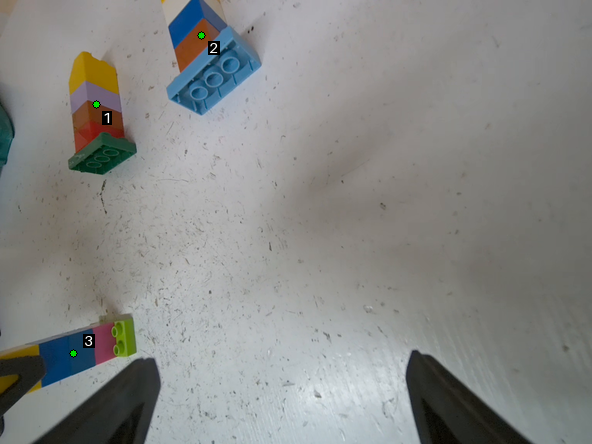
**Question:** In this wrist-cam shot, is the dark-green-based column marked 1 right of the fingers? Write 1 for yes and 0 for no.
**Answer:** 0

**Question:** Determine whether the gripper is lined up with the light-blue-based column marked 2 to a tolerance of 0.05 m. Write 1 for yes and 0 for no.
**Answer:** 0

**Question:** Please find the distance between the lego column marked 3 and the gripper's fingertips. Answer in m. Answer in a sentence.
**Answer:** The gap is 0.226 m.

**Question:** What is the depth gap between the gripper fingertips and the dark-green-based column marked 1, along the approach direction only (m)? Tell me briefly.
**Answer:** 0.208 m ahead.

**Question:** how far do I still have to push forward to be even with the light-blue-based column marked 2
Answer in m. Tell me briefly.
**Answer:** About 0.145 m along the axis.

